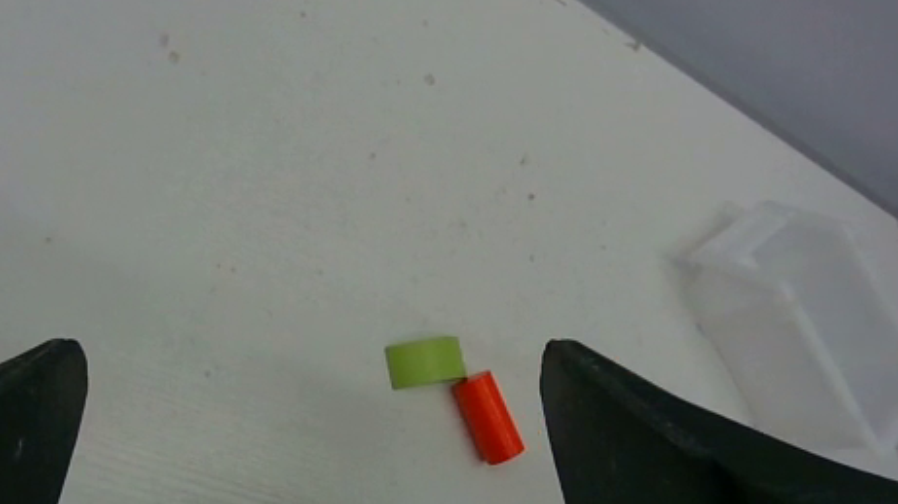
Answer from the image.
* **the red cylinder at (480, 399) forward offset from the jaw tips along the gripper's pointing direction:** 15.7 centimetres
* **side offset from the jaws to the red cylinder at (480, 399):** right by 8.7 centimetres
